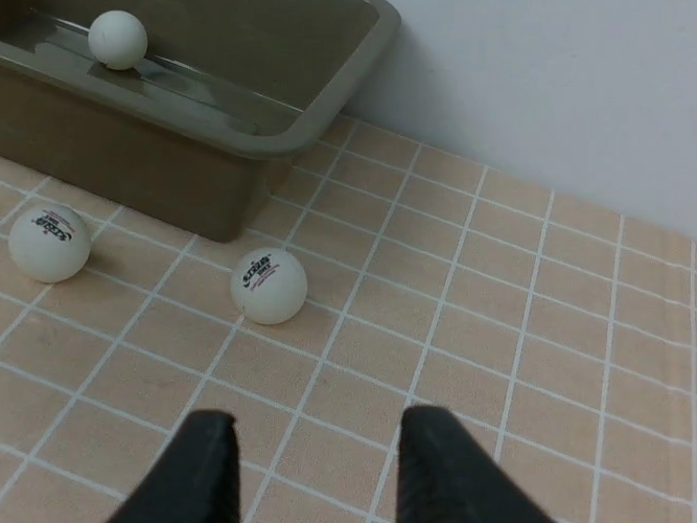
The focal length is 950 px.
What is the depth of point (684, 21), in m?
0.576
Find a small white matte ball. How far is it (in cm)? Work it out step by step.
Position in the image: (268, 280)
Endpoints: (269, 248), (269, 324)
Size in the image = 324 − 248 = 76 px
True size ≈ 3.9 cm
Distance from the camera = focal length × true size / size in the image = 950 × 3.9 / 76 = 48.8 cm
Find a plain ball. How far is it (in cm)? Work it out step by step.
Position in the image: (119, 43)
Endpoints: (88, 40), (147, 40)
Size in the image = 147 − 88 = 59 px
True size ≈ 4.0 cm
Distance from the camera = focal length × true size / size in the image = 950 × 4.0 / 59 = 64.4 cm
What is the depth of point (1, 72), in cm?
50.2
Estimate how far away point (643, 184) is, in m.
0.643
